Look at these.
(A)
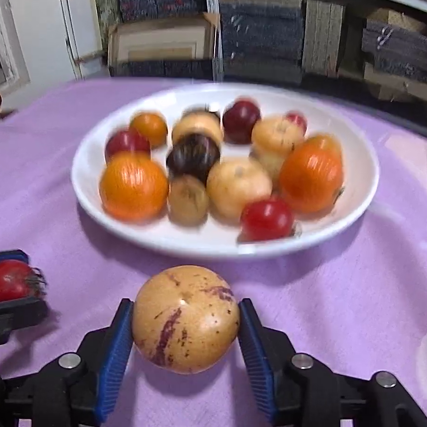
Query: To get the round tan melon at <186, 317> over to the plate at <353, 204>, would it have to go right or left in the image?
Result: Right.
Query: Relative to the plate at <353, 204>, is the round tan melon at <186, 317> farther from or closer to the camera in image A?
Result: Closer.
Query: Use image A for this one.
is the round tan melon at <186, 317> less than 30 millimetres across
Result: No.
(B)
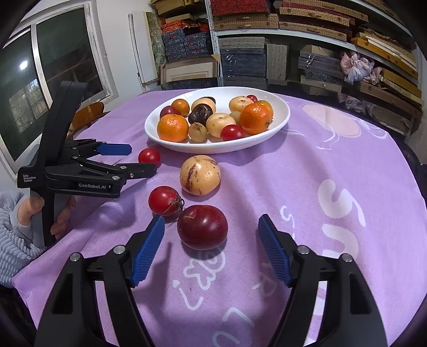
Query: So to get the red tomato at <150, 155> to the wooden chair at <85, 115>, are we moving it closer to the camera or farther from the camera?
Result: Farther.
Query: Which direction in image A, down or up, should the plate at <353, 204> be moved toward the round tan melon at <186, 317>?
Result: Down.
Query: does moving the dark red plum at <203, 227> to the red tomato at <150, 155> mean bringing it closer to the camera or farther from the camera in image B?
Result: Farther.
